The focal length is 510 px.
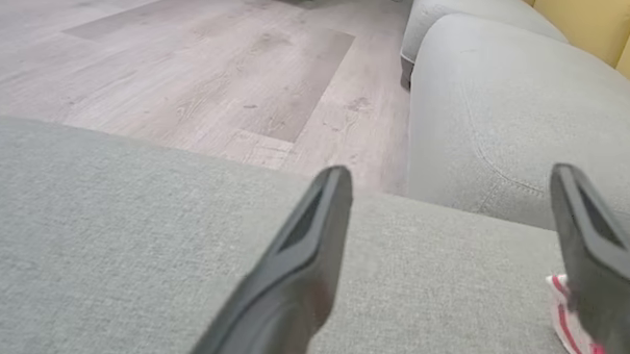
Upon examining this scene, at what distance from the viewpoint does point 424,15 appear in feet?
5.42

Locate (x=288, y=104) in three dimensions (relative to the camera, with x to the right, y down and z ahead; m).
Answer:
(-0.068, -0.200, 1.457)

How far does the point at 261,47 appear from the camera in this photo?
183.8 cm

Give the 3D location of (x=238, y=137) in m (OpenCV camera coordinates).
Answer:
(-0.165, -0.090, 1.229)

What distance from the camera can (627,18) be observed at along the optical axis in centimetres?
142.0

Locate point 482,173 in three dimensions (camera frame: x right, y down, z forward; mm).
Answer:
(197, -3, 585)

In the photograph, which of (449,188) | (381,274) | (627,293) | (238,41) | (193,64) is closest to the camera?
(627,293)

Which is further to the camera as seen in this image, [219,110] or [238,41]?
[238,41]

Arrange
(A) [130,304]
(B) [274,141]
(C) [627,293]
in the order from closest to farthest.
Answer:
(C) [627,293], (A) [130,304], (B) [274,141]

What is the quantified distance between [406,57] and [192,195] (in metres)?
1.51

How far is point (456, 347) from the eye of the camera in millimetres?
248

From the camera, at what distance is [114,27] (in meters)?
1.69

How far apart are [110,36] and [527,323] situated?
5.241 feet

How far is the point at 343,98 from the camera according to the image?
158.5 centimetres

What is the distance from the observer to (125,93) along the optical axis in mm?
1313

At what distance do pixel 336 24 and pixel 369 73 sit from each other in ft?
2.10

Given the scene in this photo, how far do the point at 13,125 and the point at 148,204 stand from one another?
0.15 meters

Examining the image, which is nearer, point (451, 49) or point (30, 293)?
point (30, 293)

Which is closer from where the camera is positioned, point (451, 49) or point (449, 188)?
point (449, 188)

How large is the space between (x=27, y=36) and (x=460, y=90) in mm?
1195

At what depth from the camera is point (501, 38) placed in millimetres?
1148

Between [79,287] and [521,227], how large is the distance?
305 millimetres

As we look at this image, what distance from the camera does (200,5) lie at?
6.995 feet
